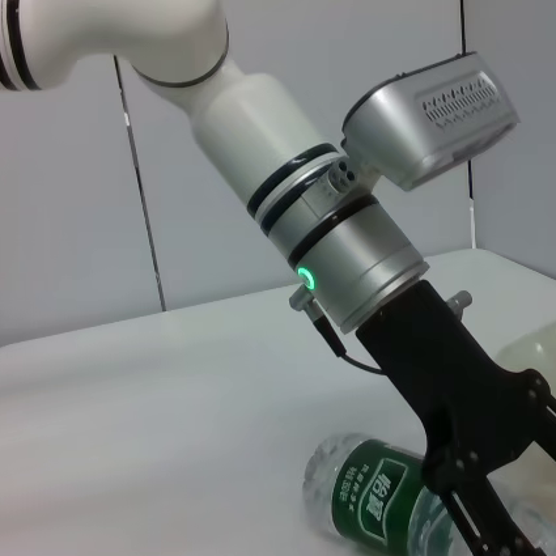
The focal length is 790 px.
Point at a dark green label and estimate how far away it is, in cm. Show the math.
Location: (378, 486)
Edge pixels: (367, 545), (385, 444)
Apparent size = sqrt((385 - 367)^2 + (545 - 444)^2) = 103 px
Real size ≈ 5.7 cm
Distance = focal length * real size / apparent size = 790 * 5.7 / 103 = 43.7 cm
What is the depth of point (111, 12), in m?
0.380
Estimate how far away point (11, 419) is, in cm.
68.1
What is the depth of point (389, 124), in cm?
34.4
